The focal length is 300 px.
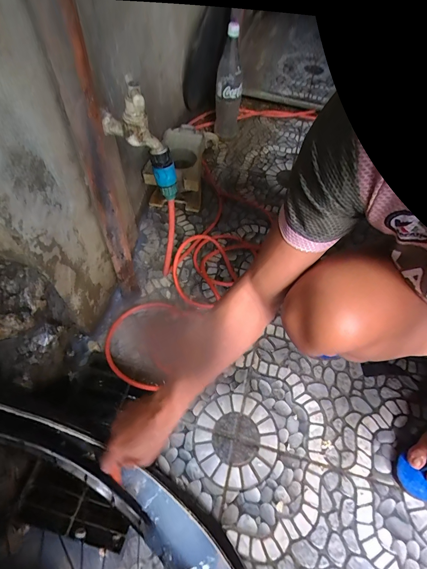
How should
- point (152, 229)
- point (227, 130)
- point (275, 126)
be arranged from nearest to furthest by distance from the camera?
1. point (152, 229)
2. point (227, 130)
3. point (275, 126)

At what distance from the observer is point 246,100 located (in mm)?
1214

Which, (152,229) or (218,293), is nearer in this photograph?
(218,293)

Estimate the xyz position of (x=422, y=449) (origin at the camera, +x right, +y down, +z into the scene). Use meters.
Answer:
(0.389, 0.308, 0.557)

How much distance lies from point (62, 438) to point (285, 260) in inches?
18.69

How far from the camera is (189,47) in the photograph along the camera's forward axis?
0.916 meters

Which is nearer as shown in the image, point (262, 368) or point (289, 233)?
point (289, 233)

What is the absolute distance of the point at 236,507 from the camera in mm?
529

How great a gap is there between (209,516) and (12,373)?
16.13 inches

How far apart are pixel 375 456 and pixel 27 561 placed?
2.051 feet

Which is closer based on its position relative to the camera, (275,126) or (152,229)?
(152,229)

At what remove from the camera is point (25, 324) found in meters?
0.446

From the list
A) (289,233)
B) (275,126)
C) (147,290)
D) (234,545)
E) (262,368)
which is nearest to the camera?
(289,233)

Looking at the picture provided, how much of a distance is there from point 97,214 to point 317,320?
0.457 meters

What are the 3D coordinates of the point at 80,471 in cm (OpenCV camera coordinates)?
(-21.2, 29.9, 47.8)

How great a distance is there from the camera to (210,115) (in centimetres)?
114.0

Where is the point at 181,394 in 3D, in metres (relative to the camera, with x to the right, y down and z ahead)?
(-0.048, 0.167, 0.454)

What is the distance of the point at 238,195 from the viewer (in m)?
0.950

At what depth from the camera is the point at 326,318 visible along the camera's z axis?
334 mm

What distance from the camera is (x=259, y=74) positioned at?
4.248ft

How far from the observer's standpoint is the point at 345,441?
593 mm

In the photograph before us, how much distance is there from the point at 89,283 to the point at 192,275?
26.7cm

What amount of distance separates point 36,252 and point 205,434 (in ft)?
1.470
